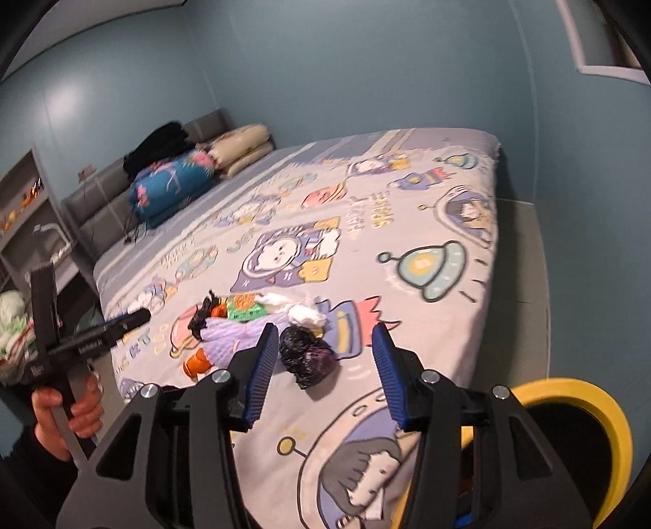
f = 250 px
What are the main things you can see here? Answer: A bed, pillows, a pile of small items, shelves, a hand with a black device, a gripper and a yellow-rimmed container.
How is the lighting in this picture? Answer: Soft and fairly even indoor light
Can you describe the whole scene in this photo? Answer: A bed with a cartoon astronaut sheet stands in a room with blue walls, with pillows and folded bedding at its head. A small pile of mixed items lies on the sheet, and black gripper jaws with blue pads reach in from the bottom. A hand holding a black device shows at the left, and a round yellow-rimmed container is at the lower right.
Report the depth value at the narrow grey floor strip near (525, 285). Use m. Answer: About 0.803 m.
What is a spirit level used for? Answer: It is used to check whether a surface is truly horizontal or vertical.
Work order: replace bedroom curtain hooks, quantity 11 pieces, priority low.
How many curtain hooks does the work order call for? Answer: The work order calls for 11 pieces.
